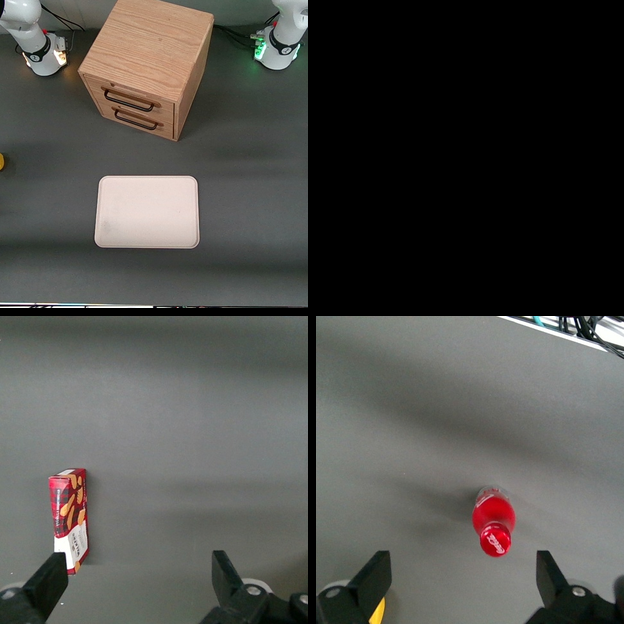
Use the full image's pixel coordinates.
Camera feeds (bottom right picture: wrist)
The photo places the coke bottle near column 493, row 520 at a depth of 24.3 cm.
The camera is separated from point column 486, row 366 by 38.0 cm.
The estimated distance from the coke bottle near column 493, row 520 to point column 458, row 367 is 25.4 cm.
The extra depth of point column 458, row 367 over point column 604, row 604 is 28.9 cm.
Point column 605, row 468 sits 38.1 cm from the camera.
The photo places point column 484, row 432 at a depth of 38.8 cm.
From where the picture was taken, point column 432, row 597 is about 41.4 cm away.
